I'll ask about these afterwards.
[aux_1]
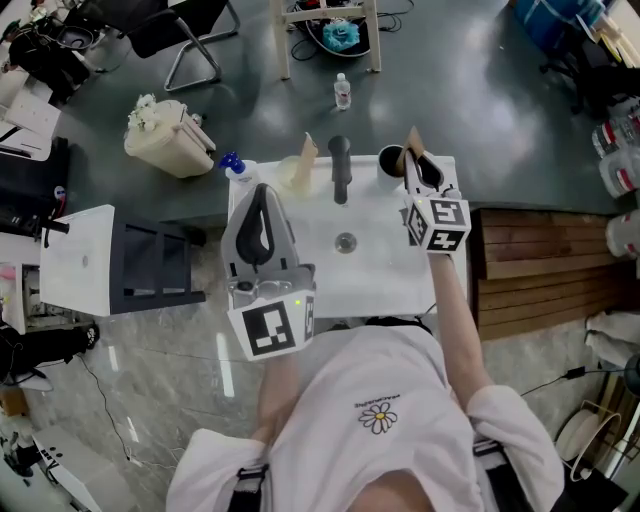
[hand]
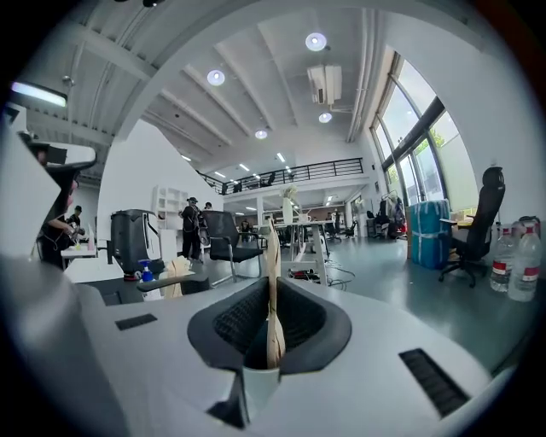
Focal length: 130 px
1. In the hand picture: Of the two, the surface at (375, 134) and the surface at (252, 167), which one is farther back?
surface at (252, 167)
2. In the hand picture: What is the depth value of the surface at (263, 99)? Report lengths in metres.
4.00
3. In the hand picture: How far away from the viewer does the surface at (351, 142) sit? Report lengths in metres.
4.82
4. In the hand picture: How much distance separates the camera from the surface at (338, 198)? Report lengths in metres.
6.42
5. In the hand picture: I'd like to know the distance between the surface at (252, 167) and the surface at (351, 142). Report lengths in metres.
5.05
